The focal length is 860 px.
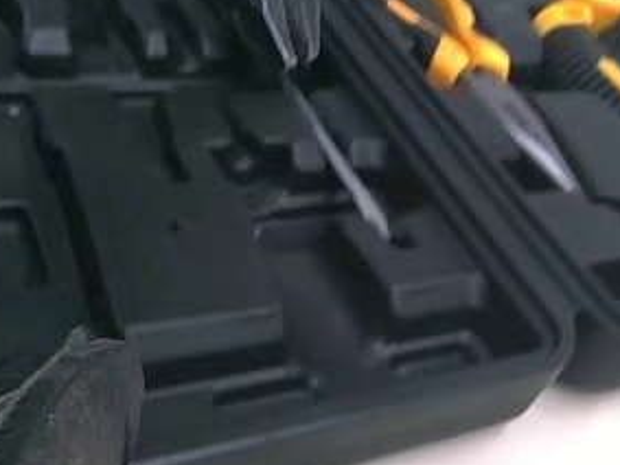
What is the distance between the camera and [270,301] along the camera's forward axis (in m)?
0.206

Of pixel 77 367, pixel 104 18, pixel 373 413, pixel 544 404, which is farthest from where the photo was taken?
pixel 104 18

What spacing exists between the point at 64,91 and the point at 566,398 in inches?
6.40

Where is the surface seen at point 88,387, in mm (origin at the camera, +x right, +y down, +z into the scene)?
(-21, 15, 85)

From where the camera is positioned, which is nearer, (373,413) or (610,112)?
(373,413)

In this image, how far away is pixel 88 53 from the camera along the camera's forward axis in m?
0.279

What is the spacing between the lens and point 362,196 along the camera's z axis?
248 millimetres

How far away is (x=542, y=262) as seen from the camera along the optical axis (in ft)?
0.771

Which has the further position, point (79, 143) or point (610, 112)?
point (610, 112)

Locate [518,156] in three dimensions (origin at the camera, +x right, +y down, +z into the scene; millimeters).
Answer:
(69, -25, 285)

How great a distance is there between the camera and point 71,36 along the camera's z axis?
28.9cm

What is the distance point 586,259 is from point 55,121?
0.493ft

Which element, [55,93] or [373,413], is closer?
[373,413]

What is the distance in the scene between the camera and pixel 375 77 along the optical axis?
282mm

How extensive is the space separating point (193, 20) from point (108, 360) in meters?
0.218

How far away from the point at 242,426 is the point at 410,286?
70 millimetres

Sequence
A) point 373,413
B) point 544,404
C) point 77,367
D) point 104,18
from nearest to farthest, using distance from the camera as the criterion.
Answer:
point 77,367 < point 373,413 < point 544,404 < point 104,18

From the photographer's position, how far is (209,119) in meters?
0.254

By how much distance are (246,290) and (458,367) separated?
5.6 cm

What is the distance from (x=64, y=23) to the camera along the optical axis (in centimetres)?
26.8

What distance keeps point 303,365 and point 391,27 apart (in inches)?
5.94

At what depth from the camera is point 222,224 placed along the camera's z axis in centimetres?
22.0

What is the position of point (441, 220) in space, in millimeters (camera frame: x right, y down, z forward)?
(37, -3, 243)
